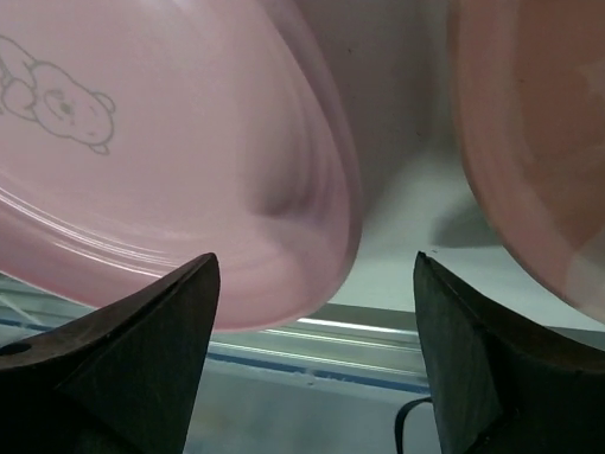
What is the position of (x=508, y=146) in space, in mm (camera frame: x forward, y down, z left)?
(102, -18, -46)

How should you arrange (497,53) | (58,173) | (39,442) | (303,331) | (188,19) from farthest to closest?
1. (303,331)
2. (58,173)
3. (188,19)
4. (497,53)
5. (39,442)

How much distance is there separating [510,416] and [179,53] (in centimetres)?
10.7

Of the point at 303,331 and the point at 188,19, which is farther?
the point at 303,331

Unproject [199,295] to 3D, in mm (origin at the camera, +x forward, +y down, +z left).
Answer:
(130, 19, 28)

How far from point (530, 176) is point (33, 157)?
16.9 centimetres

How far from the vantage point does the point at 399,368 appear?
0.776 ft

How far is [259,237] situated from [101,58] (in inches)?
3.02

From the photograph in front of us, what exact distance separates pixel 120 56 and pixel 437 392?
11.9 cm

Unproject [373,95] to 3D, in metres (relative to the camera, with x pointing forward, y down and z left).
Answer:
(0.111, -0.032, -0.017)

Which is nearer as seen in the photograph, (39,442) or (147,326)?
(39,442)

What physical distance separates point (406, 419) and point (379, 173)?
0.218m

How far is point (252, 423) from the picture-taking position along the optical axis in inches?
16.98

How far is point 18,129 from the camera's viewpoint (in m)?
0.165

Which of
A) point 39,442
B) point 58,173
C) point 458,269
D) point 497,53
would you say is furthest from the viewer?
point 58,173

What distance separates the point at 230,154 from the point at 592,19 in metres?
0.099

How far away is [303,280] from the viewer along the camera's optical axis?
0.513 ft

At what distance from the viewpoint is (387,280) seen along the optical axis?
176mm

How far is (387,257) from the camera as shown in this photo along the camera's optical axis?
0.535 feet

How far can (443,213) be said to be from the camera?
5.37 inches

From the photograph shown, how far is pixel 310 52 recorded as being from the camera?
106 mm

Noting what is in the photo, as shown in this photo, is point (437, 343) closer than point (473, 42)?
No

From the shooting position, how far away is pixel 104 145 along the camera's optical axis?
0.515 feet
